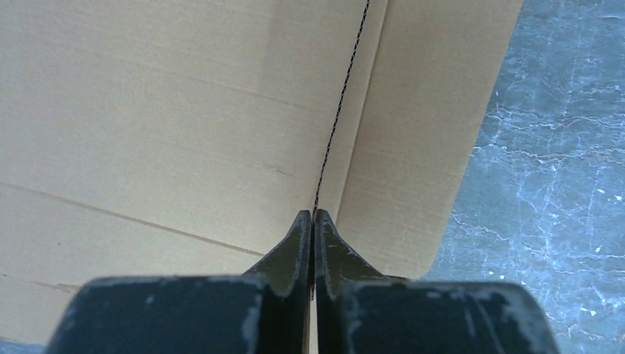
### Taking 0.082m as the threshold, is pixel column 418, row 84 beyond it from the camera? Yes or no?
Yes

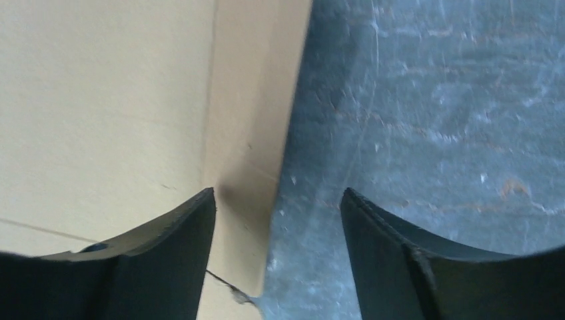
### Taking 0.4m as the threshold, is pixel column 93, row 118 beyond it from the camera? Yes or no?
No

